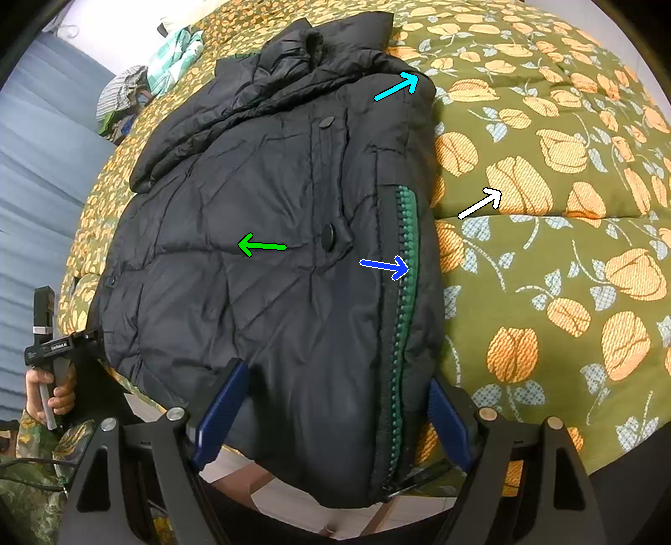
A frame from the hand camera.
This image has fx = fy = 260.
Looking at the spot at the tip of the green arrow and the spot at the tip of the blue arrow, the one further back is the spot at the tip of the green arrow.
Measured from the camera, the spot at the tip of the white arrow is 14 centimeters away.
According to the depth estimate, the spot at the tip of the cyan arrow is 15 centimeters from the camera.
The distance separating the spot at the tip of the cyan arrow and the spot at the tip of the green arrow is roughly 19 centimeters.
